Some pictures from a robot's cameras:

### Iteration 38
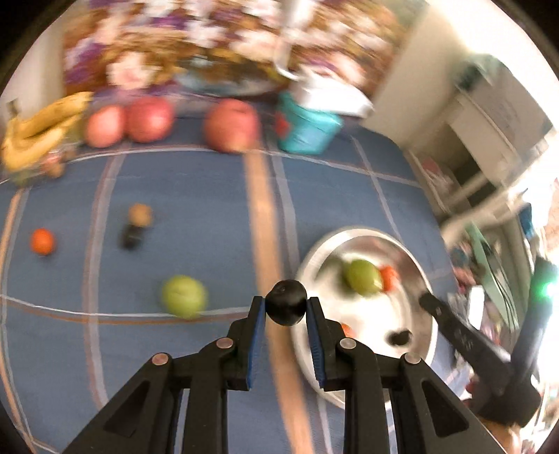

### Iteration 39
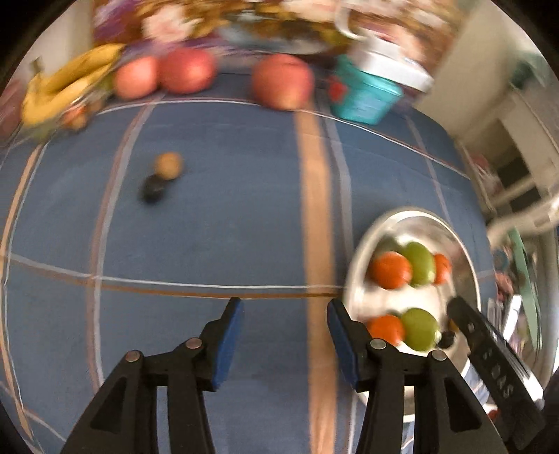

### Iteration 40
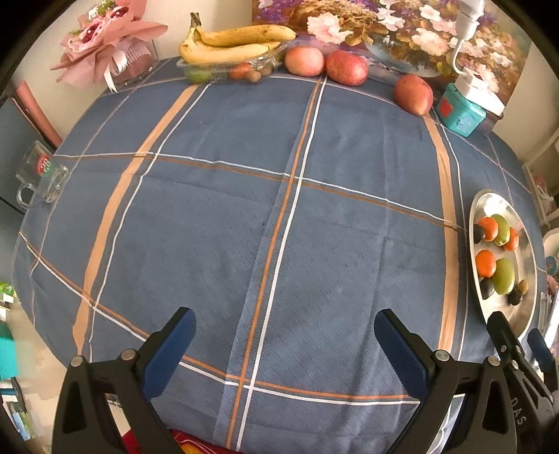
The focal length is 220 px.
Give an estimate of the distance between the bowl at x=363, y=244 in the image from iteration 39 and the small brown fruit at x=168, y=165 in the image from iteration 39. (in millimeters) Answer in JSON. {"result_mm": 186}
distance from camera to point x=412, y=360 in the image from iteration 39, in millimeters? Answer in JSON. {"result_mm": 65}
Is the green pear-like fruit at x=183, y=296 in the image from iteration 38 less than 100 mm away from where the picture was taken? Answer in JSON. {"result": false}
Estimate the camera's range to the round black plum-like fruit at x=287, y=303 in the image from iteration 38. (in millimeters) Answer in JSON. {"result_mm": 117}
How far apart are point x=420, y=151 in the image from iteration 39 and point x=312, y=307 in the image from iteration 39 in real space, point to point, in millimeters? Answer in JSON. {"result_mm": 336}
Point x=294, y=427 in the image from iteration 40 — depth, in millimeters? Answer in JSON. {"result_mm": 147}
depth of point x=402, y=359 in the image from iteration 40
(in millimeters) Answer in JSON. {"result_mm": 73}
